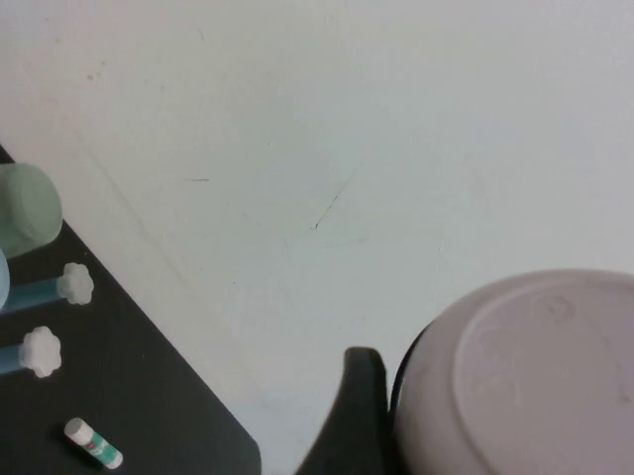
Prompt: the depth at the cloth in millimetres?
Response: I can't find the cloth in this picture.

